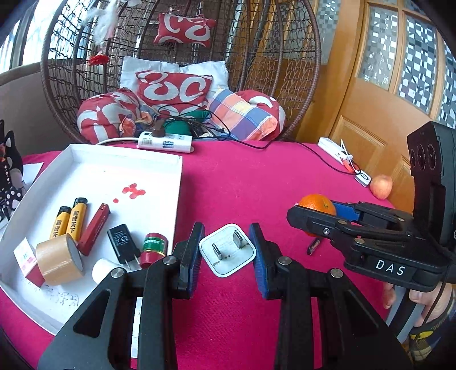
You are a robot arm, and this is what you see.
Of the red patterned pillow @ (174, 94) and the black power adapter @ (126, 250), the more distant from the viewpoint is the red patterned pillow.
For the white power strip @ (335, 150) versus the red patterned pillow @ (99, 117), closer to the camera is the red patterned pillow.
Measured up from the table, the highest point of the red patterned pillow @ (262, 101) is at 12.9 cm.
